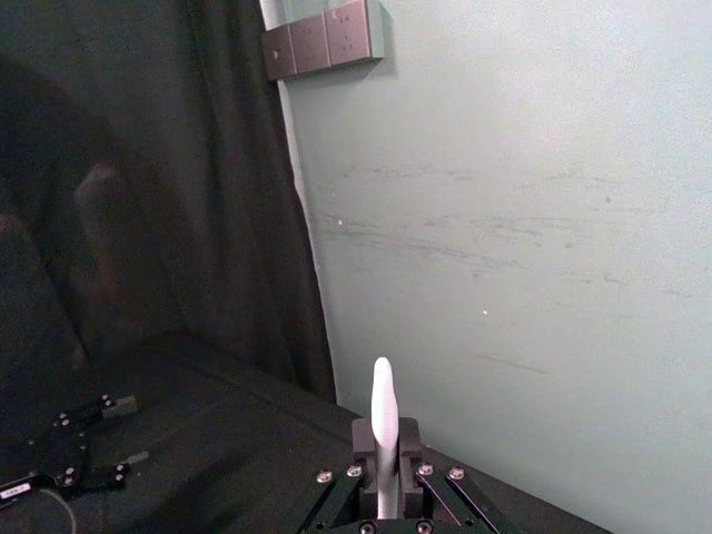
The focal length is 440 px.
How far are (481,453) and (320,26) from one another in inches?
34.01

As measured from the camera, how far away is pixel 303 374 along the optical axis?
1.070m

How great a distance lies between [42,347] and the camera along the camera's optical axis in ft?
2.609

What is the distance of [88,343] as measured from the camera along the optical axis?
0.848 metres

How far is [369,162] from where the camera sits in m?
0.825

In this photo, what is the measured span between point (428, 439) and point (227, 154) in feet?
2.461

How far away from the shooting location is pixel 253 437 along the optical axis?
0.592 meters

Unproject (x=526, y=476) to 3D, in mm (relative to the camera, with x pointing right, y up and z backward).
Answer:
(328, -402, -833)

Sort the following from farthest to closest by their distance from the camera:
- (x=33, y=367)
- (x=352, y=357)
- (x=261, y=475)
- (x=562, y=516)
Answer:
1. (x=352, y=357)
2. (x=33, y=367)
3. (x=261, y=475)
4. (x=562, y=516)

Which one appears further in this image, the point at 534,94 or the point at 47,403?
the point at 47,403

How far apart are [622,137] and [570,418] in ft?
1.505

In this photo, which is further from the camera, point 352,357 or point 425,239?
point 352,357

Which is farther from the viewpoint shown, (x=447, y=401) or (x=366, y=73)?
(x=447, y=401)

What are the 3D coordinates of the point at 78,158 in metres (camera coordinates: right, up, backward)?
(-0.489, 0.193, -0.767)

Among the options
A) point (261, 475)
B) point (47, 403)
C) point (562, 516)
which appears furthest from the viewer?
point (47, 403)

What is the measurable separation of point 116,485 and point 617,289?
2.164ft

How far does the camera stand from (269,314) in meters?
1.018

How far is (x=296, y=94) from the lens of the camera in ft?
2.903

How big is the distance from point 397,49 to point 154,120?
0.467 meters

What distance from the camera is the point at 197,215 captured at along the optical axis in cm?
89.9

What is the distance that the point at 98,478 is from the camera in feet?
1.365

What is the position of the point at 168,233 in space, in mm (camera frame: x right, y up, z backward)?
(-380, 70, -888)

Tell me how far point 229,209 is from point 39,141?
0.340 m
